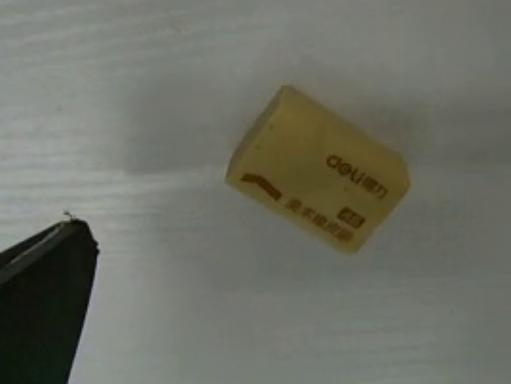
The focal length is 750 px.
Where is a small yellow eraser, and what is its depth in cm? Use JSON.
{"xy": [302, 162], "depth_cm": 15.1}
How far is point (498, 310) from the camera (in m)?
0.178
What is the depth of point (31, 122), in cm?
16.0
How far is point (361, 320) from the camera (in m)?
0.180
